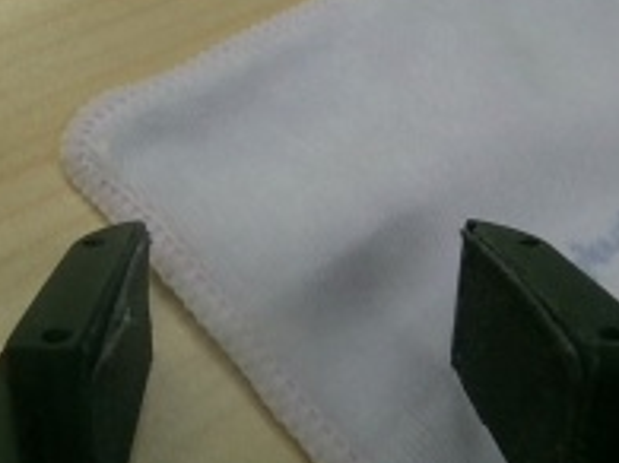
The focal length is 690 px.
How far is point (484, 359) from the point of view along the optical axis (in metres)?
0.09

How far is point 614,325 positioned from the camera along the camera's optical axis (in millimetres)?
74

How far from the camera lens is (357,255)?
0.420 ft

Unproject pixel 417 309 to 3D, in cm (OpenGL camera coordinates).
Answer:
(1.9, -1.4, -12.7)

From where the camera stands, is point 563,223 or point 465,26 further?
point 465,26

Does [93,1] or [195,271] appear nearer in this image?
[195,271]

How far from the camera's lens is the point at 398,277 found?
0.13 m

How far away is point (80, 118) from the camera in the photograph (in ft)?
0.41

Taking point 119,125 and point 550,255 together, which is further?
point 119,125

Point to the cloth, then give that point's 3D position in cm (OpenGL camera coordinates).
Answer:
(452,169), at (2.6, 1.2, -13.2)

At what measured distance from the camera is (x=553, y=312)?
7.7 centimetres

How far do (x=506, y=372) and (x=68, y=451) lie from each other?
0.05 metres

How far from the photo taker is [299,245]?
126 mm

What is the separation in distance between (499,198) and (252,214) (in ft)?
0.15

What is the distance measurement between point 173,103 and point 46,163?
0.03 metres

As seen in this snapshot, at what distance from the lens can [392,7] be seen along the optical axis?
0.535 feet

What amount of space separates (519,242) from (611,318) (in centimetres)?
2.0

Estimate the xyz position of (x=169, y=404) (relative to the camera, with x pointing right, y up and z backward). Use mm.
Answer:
(-22, -27, -106)
